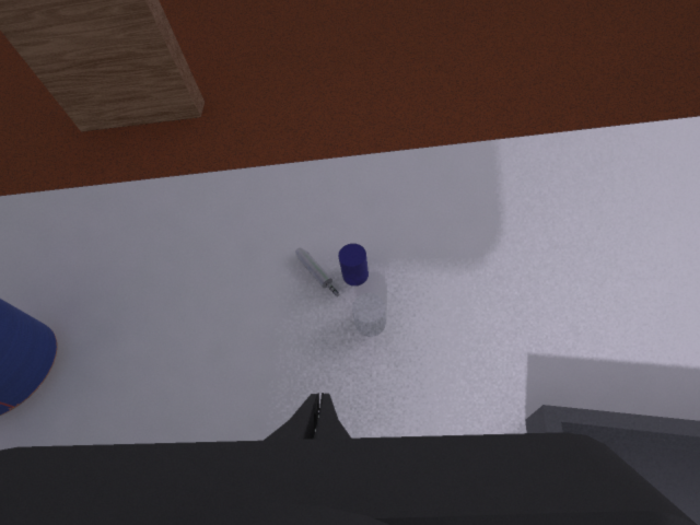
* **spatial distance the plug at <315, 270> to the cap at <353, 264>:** 3.7 centimeters.
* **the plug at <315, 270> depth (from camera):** 30.1 centimeters.
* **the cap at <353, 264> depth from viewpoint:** 27.8 centimeters.
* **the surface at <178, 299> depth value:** 31.0 centimeters.
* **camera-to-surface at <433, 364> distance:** 26.0 centimeters.
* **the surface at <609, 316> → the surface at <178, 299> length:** 31.7 centimeters.
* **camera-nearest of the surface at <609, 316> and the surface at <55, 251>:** The surface at <609, 316>.
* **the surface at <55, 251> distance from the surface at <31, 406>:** 14.4 centimeters.
